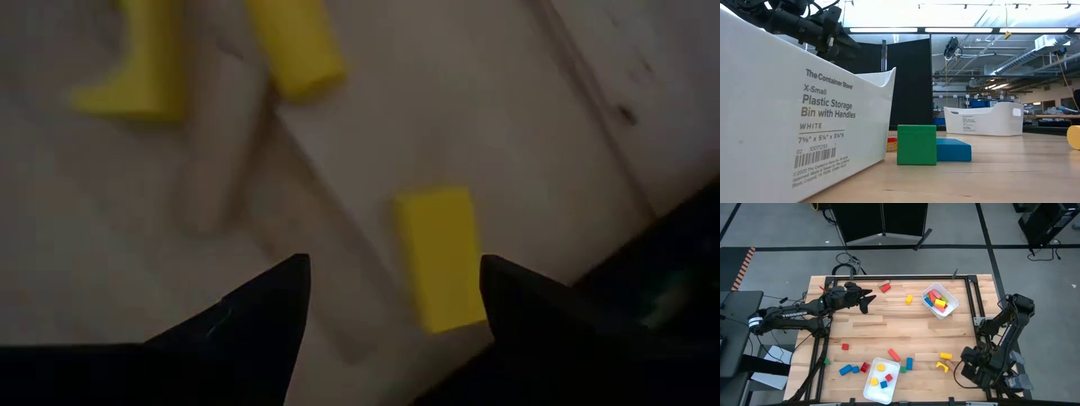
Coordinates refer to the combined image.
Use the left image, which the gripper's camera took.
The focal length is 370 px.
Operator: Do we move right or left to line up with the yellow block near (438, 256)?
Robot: right
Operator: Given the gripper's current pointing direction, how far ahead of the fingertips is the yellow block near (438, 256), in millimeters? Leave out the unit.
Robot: 40
